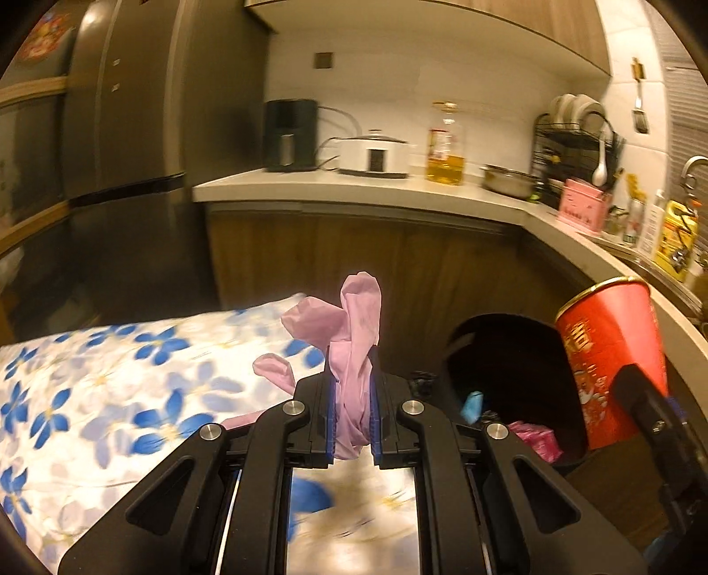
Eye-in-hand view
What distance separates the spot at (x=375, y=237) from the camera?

0.744m

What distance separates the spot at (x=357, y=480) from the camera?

0.204m

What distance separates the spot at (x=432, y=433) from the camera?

0.064m

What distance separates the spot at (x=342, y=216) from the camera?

0.723m

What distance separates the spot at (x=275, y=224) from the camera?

0.747m

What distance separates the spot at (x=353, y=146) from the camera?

0.843m

